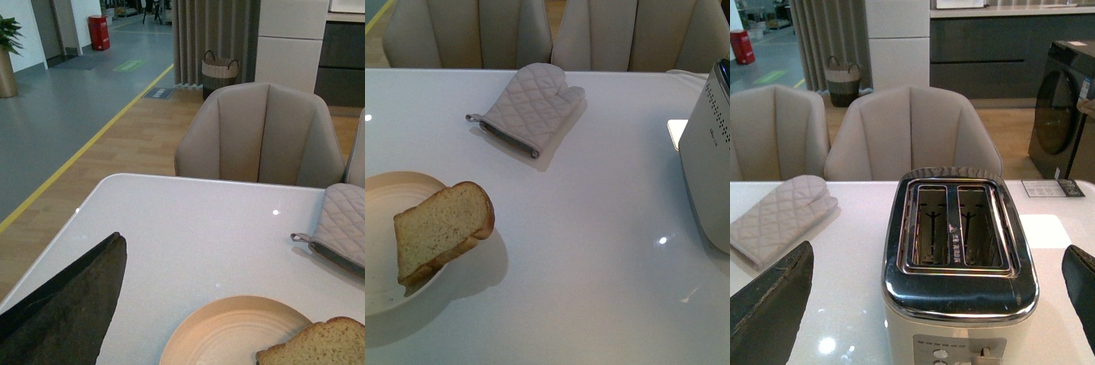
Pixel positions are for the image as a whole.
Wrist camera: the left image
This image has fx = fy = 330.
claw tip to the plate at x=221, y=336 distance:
0.391 m
